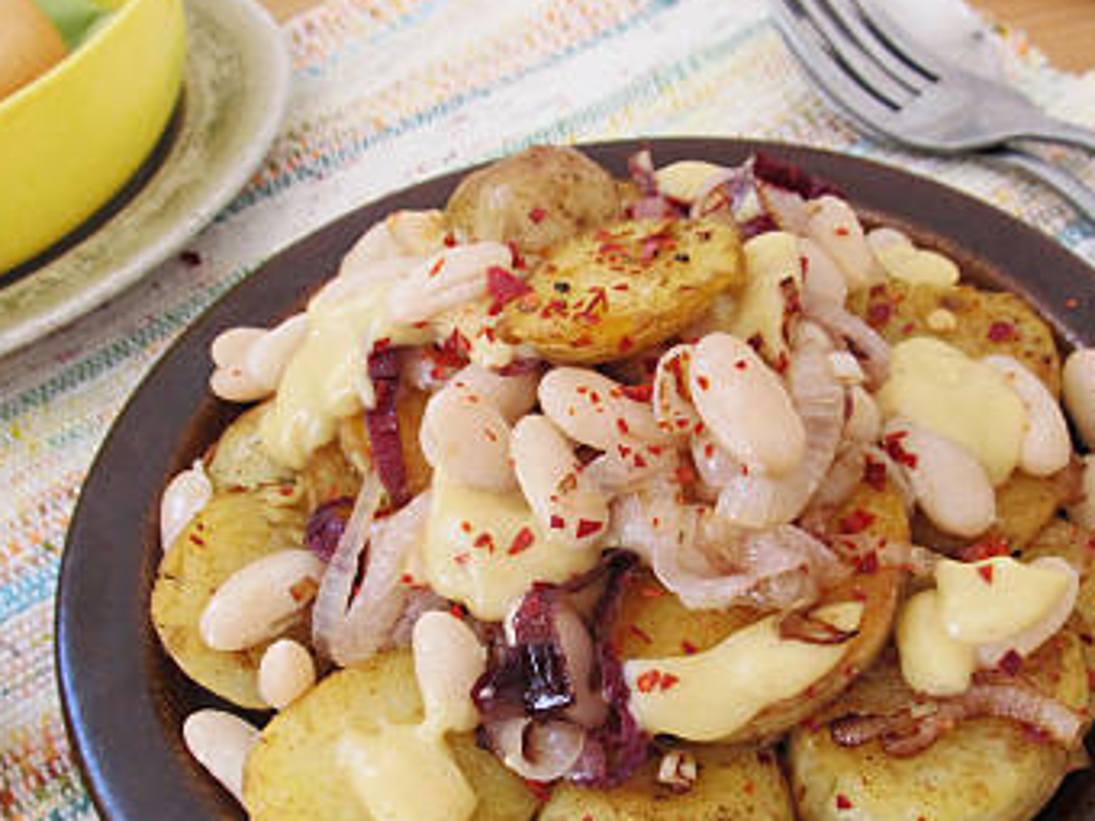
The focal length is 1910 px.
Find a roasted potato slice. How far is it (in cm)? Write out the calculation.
Location: (710, 626)
Edges: (623, 661), (903, 574)
Size in pixels = sqrt((903 - 623)^2 + (661 - 574)^2) = 293 px
Actual size ≈ 4.6 cm
Depth = focal length * actual size / size in pixels = 1910 * 4.6 / 293 = 30.0 cm
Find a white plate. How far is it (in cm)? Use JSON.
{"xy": [33, 291], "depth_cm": 41.4}
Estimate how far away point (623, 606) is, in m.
0.298
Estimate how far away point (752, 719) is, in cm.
28.5
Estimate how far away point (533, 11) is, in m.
0.492
